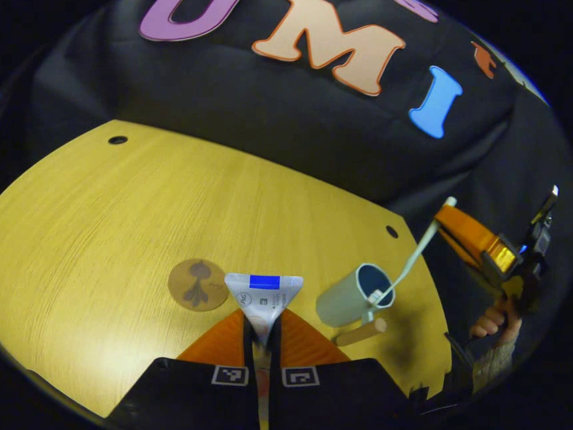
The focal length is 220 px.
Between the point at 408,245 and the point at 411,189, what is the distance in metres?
0.228

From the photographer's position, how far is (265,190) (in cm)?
50.0

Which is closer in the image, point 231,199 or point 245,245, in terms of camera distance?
point 245,245

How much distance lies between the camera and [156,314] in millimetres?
199

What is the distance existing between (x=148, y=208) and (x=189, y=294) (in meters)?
0.187

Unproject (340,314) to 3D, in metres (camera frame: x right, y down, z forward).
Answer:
(0.079, 0.157, 0.261)

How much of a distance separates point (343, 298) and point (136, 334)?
268mm

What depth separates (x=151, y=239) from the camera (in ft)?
0.896

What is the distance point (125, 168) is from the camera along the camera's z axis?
13.79 inches

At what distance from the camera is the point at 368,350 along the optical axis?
25.8cm

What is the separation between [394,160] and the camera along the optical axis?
58.7 centimetres

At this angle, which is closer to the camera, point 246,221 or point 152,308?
point 152,308

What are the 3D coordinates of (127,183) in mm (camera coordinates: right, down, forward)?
(-307, -74, 326)

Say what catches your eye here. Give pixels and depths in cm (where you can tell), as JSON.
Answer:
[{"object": "pale green cup", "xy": [347, 300], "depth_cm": 24.9}, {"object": "round cork coaster", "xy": [197, 285], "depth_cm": 25.7}, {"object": "pale toothbrush", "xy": [424, 240]}, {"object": "white toothpaste tube", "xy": [263, 296], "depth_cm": 12.0}, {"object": "yellow wooden desk", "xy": [107, 232], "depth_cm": 24.0}]

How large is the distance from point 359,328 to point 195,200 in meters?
0.362

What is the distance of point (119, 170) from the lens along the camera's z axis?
13.24 inches

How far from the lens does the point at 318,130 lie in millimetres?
525

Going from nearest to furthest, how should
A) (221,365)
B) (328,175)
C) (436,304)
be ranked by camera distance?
(221,365) < (436,304) < (328,175)
